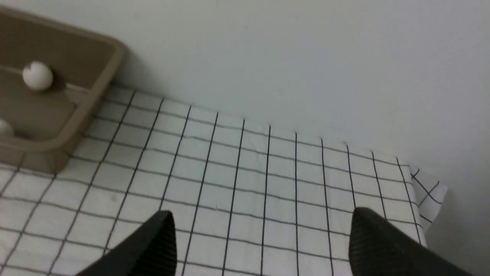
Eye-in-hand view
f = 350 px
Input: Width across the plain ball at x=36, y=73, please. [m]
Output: The plain ball at x=36, y=73: about 0.045 m.
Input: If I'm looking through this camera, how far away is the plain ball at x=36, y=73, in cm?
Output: I'd estimate 55.4 cm.
